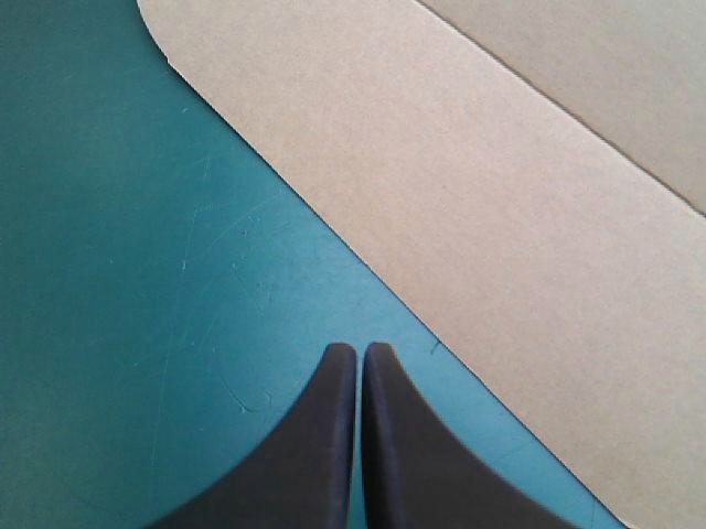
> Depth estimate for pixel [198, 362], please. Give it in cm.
21.9
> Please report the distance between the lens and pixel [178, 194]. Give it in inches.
9.6
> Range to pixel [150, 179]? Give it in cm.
24.6
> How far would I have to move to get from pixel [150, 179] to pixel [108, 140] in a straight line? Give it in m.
0.031
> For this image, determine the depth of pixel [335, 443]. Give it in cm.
7.9
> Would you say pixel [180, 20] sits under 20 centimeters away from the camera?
nope
